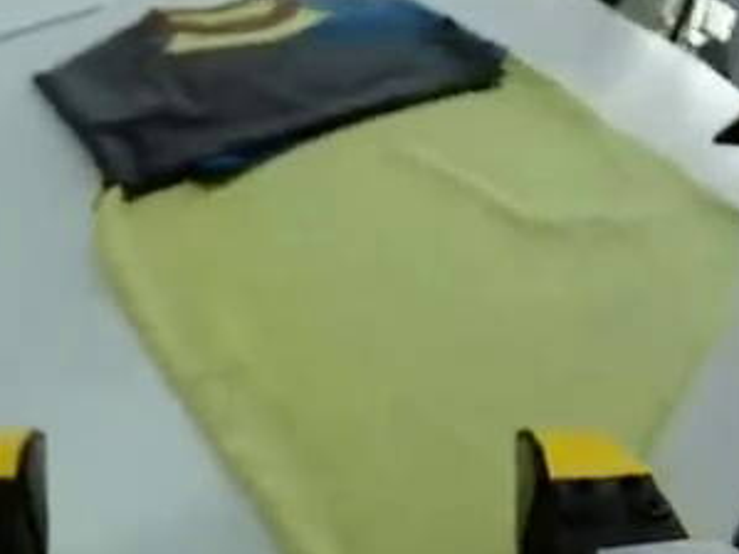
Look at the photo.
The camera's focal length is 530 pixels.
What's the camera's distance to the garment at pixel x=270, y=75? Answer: 0.316m.
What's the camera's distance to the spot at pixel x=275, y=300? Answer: 0.211m.
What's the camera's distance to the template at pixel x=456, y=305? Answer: 0.227m.
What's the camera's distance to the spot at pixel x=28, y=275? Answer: 0.192m.
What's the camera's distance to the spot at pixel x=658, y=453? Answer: 0.195m.
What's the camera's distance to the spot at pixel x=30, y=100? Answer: 0.269m.
